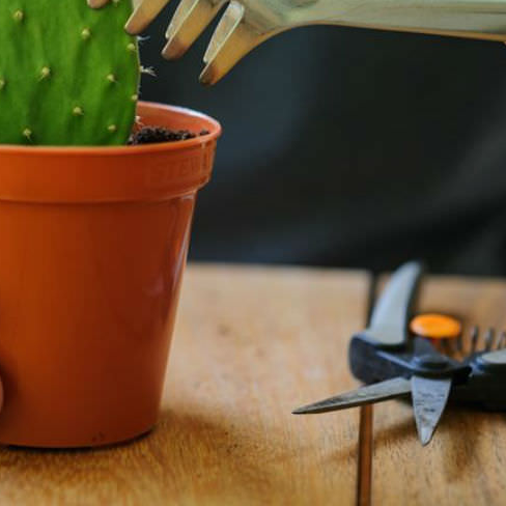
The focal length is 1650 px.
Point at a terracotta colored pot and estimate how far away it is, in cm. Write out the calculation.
Pixel: (67, 265)
Opposite edges: (41, 147), (105, 444)
Span in the image = √((105 - 41)² + (444 - 147)²) = 304 px
Actual span ≈ 8.4 cm
Distance from the camera = focal length · actual span / span in the image = 1650 · 8.4 / 304 = 45.6 cm
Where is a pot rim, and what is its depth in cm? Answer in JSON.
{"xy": [65, 150], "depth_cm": 44.0}
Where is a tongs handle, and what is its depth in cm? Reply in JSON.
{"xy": [448, 1], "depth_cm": 45.6}
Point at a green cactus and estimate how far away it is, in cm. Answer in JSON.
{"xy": [45, 25], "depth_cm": 46.6}
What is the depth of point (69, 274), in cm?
45.4
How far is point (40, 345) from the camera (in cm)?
46.1
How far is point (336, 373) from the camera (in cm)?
53.4
